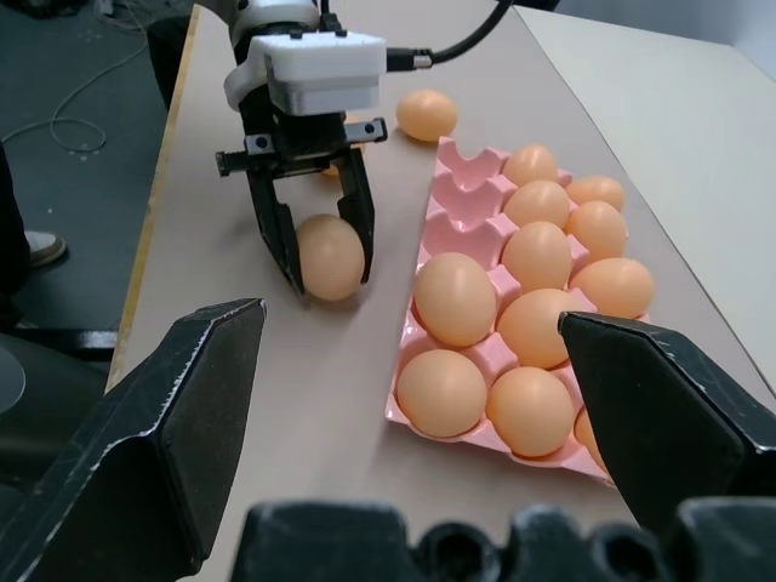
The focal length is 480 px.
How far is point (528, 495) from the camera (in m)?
0.227
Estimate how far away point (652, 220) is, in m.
0.390
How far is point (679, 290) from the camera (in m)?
0.341
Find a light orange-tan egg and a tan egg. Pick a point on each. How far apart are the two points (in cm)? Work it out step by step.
Light orange-tan egg: at (618, 285), depth ≈ 26.9 cm
Tan egg: at (440, 387), depth ≈ 20.8 cm
Difference across the image ≈ 11.6 cm
Depth difference = 26.9 − 20.8 = 6.1 cm
Distance = √(difference across the image² + depth difference²) = √(11.6² + 6.1²) = 13.1 cm
